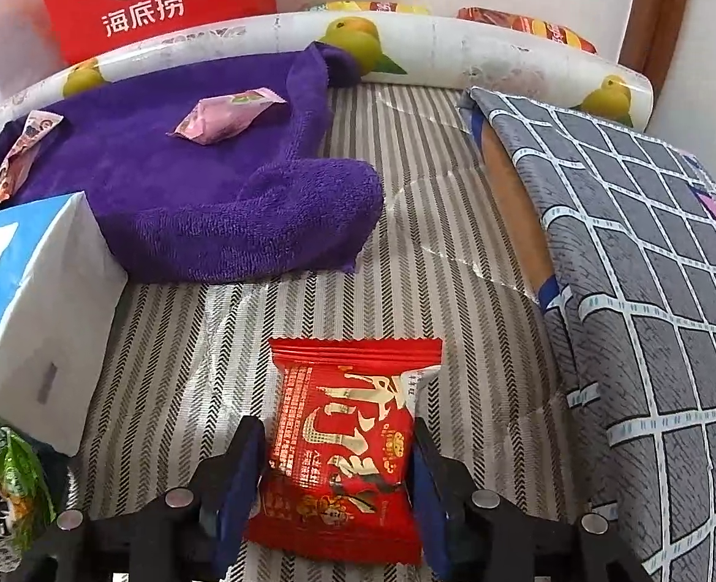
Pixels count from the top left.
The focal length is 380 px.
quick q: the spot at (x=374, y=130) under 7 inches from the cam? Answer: No.
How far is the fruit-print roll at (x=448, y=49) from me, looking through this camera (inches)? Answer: Estimated at 10 inches.
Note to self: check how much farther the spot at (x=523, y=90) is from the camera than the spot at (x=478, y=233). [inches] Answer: The gap is 4 inches.
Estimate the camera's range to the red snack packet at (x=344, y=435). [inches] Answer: I'd say 4 inches.
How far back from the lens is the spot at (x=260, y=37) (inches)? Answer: Depth: 10 inches.
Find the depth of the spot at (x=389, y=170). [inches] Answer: 9 inches from the camera.
